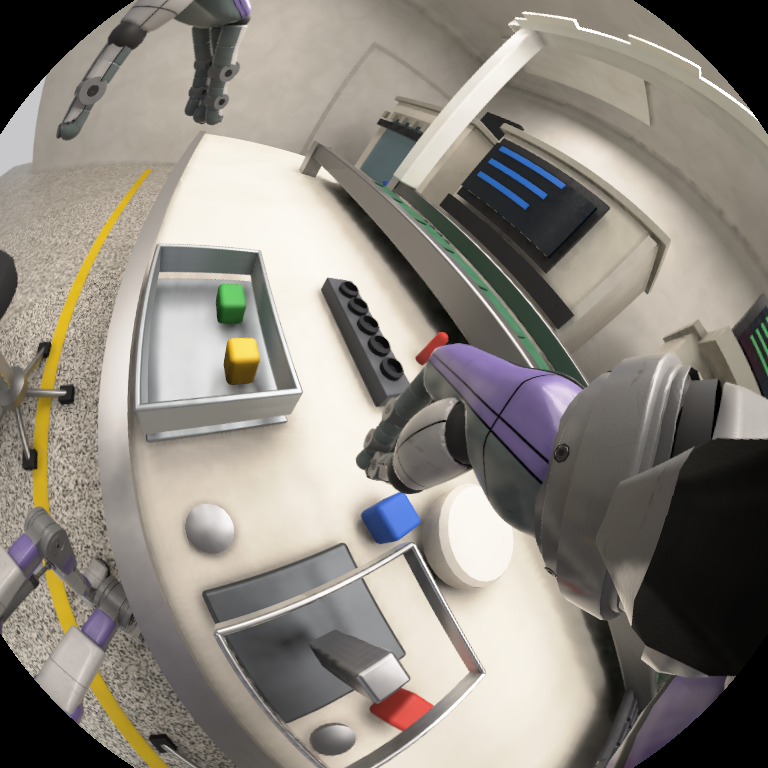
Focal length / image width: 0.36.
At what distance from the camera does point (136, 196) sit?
130.0cm

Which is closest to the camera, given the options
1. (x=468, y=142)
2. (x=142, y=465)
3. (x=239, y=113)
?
(x=142, y=465)

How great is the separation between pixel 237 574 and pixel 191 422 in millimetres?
125

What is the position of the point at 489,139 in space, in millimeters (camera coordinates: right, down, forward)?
(834, -1932, 1459)

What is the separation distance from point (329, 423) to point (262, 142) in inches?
152.44

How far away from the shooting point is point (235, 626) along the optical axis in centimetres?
6.8

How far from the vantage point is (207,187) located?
1.423 ft

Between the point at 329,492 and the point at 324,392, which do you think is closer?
the point at 329,492

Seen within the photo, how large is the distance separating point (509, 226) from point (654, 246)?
2.758 feet

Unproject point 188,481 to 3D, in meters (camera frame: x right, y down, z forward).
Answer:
(-0.159, 0.080, 0.176)

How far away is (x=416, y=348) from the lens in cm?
47.0

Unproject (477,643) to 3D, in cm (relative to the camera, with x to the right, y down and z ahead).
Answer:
(10.7, 29.8, 20.4)

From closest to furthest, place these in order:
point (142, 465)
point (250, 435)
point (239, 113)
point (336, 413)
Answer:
1. point (142, 465)
2. point (250, 435)
3. point (336, 413)
4. point (239, 113)

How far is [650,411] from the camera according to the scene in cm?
3.1

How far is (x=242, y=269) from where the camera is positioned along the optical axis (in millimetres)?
309

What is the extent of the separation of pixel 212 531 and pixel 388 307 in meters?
0.45

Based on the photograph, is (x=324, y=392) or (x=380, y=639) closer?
(x=380, y=639)

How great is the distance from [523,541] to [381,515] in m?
0.28

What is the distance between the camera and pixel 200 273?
0.30 meters

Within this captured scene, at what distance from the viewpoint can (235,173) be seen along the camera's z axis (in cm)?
54.7

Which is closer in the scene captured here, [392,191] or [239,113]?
[392,191]

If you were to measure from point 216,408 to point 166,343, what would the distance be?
122mm

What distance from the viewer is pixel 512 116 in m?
2.20
